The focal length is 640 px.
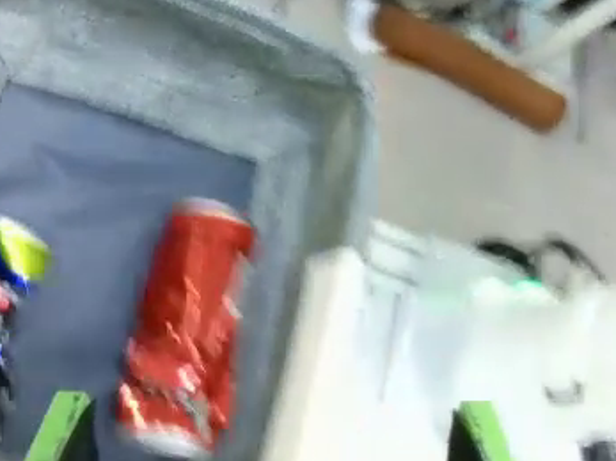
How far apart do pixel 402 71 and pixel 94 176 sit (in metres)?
1.076

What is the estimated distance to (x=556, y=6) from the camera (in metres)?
1.363

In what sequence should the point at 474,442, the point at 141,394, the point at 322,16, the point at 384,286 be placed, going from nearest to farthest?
the point at 474,442, the point at 141,394, the point at 384,286, the point at 322,16

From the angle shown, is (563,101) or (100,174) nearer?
(100,174)

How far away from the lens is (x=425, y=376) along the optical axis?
509mm

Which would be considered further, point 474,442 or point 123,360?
point 123,360

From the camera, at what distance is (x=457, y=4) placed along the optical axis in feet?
4.257

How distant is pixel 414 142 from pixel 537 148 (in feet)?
1.199

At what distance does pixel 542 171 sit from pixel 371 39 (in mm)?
504

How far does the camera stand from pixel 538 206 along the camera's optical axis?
1.395 metres

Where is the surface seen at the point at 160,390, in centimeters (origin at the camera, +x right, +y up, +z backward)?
(-7.6, -8.4, -32.1)

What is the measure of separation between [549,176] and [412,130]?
1.274 ft

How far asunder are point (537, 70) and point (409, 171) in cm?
46.5

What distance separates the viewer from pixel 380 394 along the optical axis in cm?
49.2

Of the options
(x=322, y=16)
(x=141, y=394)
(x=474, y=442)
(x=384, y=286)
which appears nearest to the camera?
(x=474, y=442)

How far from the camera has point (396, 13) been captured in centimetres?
127.5

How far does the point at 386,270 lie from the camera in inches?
21.37

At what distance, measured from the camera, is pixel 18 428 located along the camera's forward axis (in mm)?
304

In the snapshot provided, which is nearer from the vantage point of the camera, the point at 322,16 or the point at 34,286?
the point at 34,286

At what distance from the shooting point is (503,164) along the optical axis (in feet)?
4.541

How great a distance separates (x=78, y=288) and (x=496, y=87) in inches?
48.09

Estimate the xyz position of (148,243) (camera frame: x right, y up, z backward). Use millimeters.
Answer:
(-93, -7, -365)

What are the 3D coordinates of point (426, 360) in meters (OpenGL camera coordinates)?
(0.099, -0.106, -0.515)
